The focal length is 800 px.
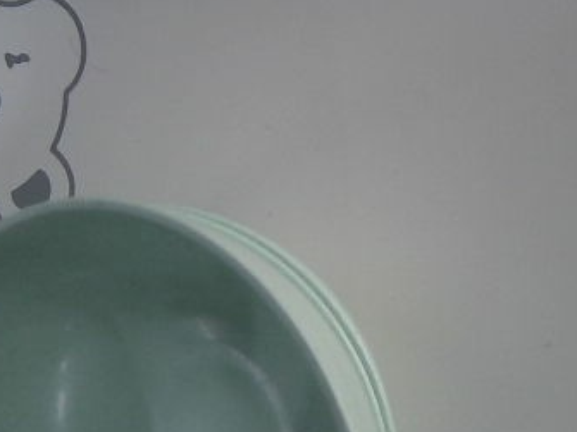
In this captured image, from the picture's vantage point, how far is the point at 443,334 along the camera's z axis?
9.86 inches

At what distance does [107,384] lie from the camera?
0.792 ft

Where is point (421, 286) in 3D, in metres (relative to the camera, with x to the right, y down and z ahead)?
(0.041, 0.022, 0.252)

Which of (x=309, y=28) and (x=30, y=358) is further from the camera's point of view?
(x=309, y=28)

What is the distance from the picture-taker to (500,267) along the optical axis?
24.5cm

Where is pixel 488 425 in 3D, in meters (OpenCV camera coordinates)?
(0.060, 0.063, 0.248)

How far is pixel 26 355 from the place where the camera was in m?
0.227

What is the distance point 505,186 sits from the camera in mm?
244

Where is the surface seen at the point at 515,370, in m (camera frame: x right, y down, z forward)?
(0.068, 0.046, 0.245)

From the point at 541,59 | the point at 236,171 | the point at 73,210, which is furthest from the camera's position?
the point at 236,171

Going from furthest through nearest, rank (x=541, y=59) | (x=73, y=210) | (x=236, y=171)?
1. (x=236, y=171)
2. (x=541, y=59)
3. (x=73, y=210)

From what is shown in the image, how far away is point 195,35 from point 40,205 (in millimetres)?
82

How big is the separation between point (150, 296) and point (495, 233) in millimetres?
105

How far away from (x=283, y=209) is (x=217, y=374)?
0.184ft

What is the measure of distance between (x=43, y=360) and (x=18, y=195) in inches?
3.15

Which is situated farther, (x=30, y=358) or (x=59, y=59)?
(x=59, y=59)

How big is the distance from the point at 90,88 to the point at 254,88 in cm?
6.1

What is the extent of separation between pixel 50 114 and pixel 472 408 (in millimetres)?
174

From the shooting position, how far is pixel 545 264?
242mm

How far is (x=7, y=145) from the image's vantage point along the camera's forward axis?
11.37 inches

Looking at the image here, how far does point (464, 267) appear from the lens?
24.8cm

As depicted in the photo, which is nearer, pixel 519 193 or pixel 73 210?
pixel 73 210

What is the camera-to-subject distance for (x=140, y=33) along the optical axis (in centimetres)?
27.4
